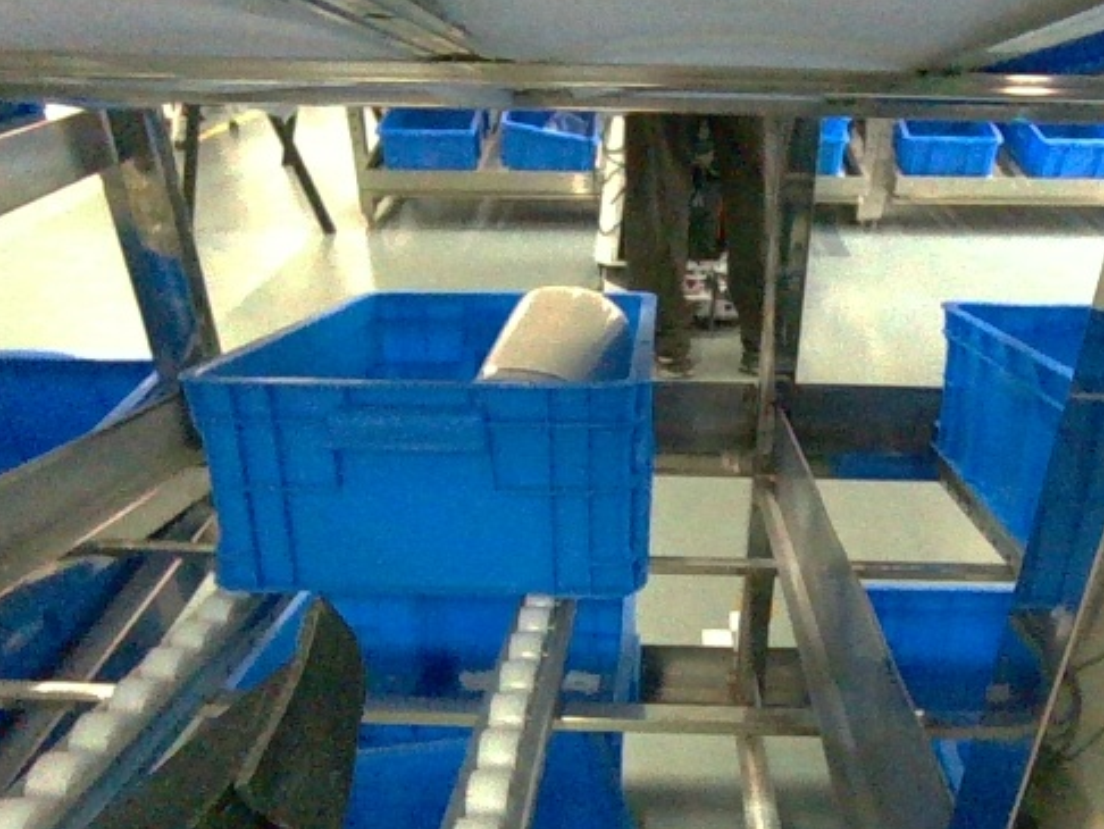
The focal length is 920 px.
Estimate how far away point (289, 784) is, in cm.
8.1
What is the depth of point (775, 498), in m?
0.952
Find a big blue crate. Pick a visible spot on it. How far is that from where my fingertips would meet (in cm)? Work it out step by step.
Where the fingertips would meet: at (752, 657), depth ≈ 10.0 cm
Big blue crate: at (378, 473), depth ≈ 62.7 cm
Ahead = object depth - fingertip depth = 62.7 - 10.0 = 52.7 cm
Right of the fingertips ≈ -21.1 cm
Down from the fingertips ≈ -0.7 cm
Distance = √(ahead² + right² + down²) = √(52.7² + (-21.1)² + (-0.7)²) = 56.8 cm
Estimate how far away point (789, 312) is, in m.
0.975
